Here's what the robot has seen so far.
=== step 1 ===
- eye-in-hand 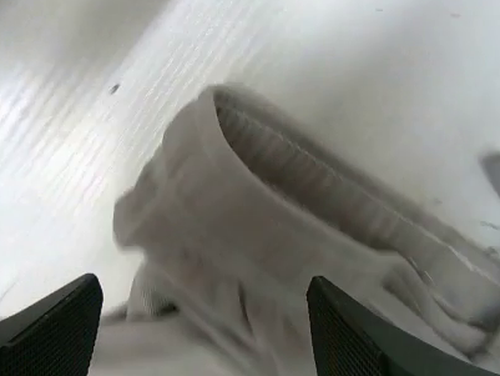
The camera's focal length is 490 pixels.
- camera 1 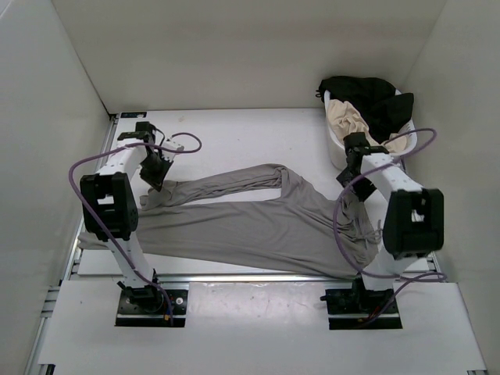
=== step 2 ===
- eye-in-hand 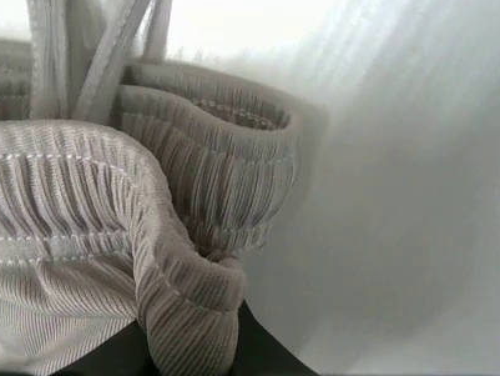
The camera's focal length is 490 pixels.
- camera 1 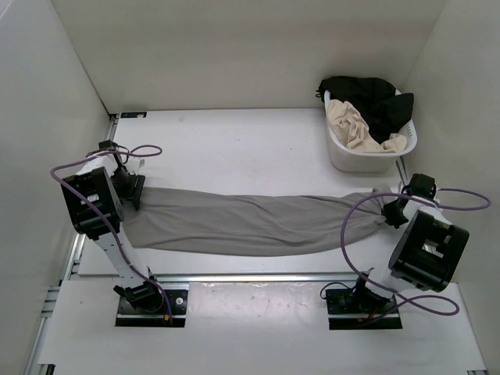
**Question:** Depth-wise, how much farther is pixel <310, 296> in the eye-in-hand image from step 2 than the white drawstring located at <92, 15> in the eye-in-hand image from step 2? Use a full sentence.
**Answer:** Pixel <310, 296> in the eye-in-hand image from step 2 sits deeper in the scene than the white drawstring located at <92, 15> in the eye-in-hand image from step 2, by 0.8 inches.

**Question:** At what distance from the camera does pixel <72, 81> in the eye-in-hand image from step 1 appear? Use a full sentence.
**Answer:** Pixel <72, 81> in the eye-in-hand image from step 1 lies at roughly 6.8 inches from the camera.

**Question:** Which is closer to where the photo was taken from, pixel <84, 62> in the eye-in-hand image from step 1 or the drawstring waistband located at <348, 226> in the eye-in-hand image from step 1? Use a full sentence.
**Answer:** Between the drawstring waistband located at <348, 226> in the eye-in-hand image from step 1 and pixel <84, 62> in the eye-in-hand image from step 1, the nearer to the camera turns out to be pixel <84, 62> in the eye-in-hand image from step 1.

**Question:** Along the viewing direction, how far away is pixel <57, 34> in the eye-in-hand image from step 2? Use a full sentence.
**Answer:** The camera sees pixel <57, 34> in the eye-in-hand image from step 2 at a depth of 4.9 inches.

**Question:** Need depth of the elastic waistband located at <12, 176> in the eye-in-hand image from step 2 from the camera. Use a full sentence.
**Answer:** The elastic waistband located at <12, 176> in the eye-in-hand image from step 2 appears at a camera distance of 4.6 inches.

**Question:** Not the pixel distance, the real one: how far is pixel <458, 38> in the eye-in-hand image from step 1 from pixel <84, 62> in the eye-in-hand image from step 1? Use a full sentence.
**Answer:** Measured in 3D, the distance from pixel <458, 38> in the eye-in-hand image from step 1 to pixel <84, 62> in the eye-in-hand image from step 1 is 5.3 inches.

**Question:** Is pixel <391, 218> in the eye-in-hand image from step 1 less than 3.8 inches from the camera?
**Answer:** No

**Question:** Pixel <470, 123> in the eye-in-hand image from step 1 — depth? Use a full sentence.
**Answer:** From where the picture was taken, pixel <470, 123> in the eye-in-hand image from step 1 is about 7.7 inches away.

